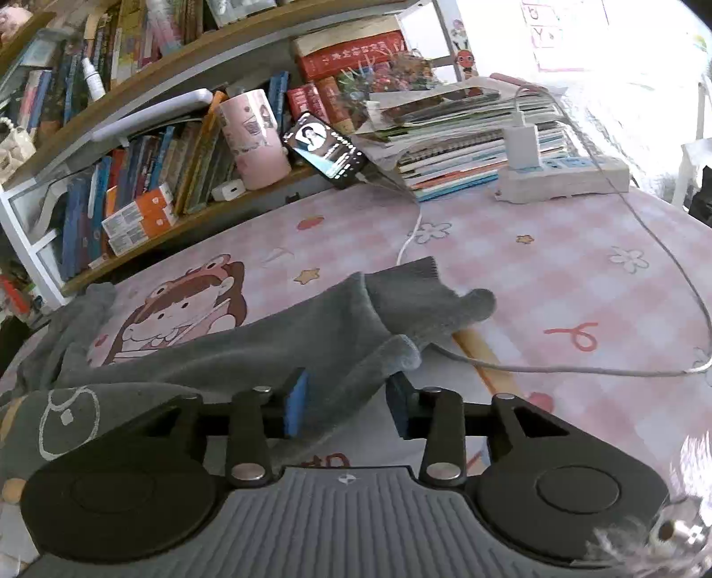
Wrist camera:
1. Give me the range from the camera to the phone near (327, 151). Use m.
0.516 m
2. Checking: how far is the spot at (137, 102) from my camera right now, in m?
0.485 m
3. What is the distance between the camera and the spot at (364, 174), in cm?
50.5 cm
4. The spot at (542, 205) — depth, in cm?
29.5 cm
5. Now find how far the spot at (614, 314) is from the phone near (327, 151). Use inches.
18.9 in
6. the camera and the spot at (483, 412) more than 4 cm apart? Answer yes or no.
Yes
